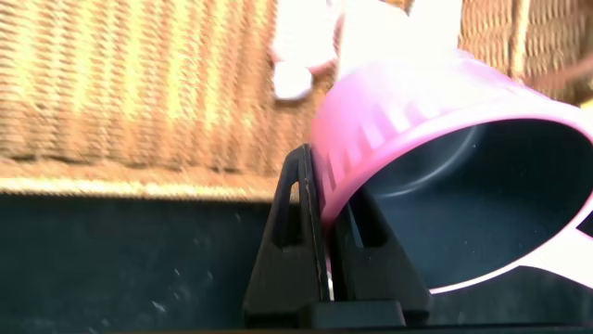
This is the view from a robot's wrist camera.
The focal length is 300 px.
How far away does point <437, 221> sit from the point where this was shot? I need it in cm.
Roughly 12.5 cm.

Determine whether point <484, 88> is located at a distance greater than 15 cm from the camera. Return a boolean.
False

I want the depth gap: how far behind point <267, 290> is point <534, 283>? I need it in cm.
Roughly 30.1 cm.

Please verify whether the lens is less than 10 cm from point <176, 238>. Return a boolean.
False

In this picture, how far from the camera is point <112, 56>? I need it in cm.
Roughly 20.3 cm.

